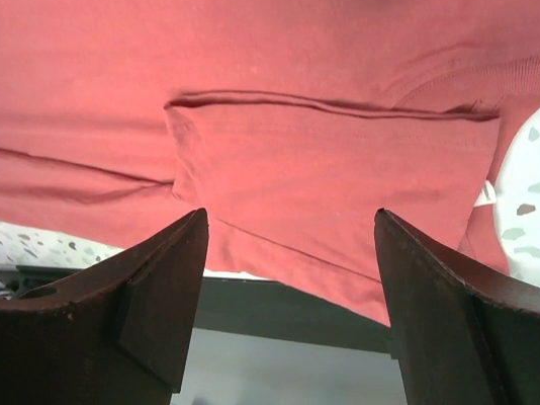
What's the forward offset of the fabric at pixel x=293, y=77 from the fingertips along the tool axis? Still 9.9 centimetres.
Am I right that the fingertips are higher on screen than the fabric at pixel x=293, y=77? No.
